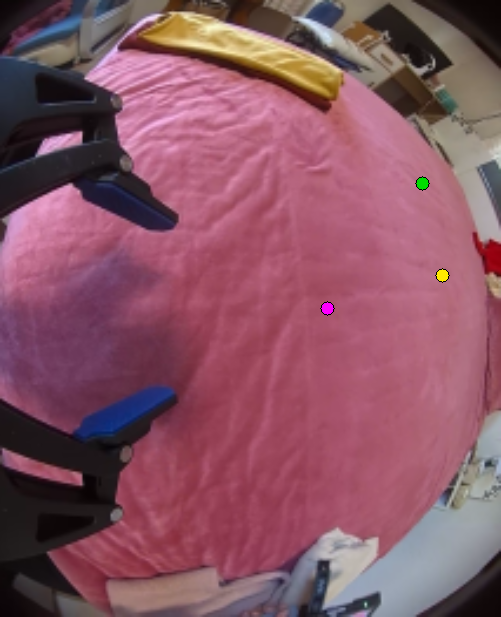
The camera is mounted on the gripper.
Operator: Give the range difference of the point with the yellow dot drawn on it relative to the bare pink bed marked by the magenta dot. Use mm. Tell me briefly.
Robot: The point with the yellow dot drawn on it is farther by 164 millimeters.
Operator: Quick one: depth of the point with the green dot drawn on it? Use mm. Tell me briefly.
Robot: 478 millimeters from the camera.
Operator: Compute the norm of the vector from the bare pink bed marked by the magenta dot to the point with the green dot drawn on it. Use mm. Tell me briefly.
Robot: Roughly 611 millimeters.
